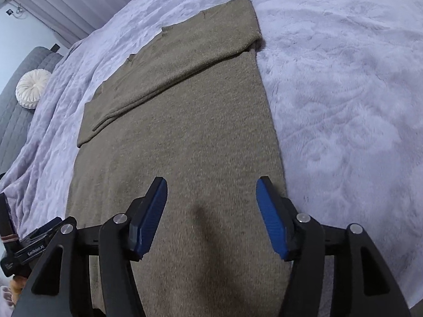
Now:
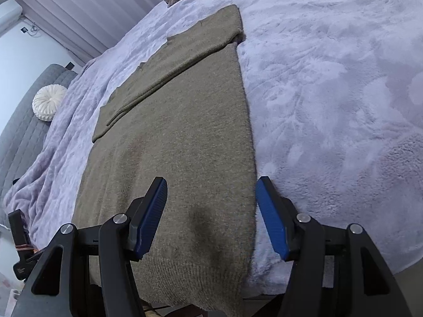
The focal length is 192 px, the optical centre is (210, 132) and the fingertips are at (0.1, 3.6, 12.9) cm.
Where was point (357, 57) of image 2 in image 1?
[412, 122]
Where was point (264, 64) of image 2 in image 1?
[301, 100]
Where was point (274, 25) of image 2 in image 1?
[305, 37]
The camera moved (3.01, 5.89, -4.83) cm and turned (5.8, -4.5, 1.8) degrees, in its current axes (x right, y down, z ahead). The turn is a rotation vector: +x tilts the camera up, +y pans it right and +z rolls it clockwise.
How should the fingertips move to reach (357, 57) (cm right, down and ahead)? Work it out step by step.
In image 1: (412, 122)
Lens distortion: too large to triangulate
Estimated depth ≈ 11.9 cm
Right of the camera ≈ 12.5 cm
Down from the camera ≈ -6.4 cm
Offset = (right, down, depth) - fingertips = (12.5, -6.4, 11.9) - (0.1, 3.6, 12.9) = (12.4, -10.0, -1.0) cm
Would closing now pinch that exact spot? no
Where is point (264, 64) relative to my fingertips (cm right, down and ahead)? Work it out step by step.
In image 1: (301, 100)
Lens distortion: large, but it has little effect on this depth
With the camera's turn undone = (301, 100) rotated by (-5.8, 4.5, -1.8) degrees = (318, 116)
Shift in x = 318 - 264 = 54 px
Pixels from centre = 318 - 210 = 108 px
Depth = (focal length × move right - pixels from centre × move ahead) / shift = (192 × 3.01 - 108 × (-4.83)) / 54 = (577.92 - (-521.64)) / 54 = 1099.56 / 54 = 20.4 cm
Right of the camera ≈ 6.1 cm
Down from the camera ≈ -7.7 cm
Offset = (right, down, depth) - fingertips = (6.1, -7.7, 20.4) - (0.1, 3.6, 12.9) = (6.0, -11.3, 7.5) cm
Would closing now pinch that exact spot? no
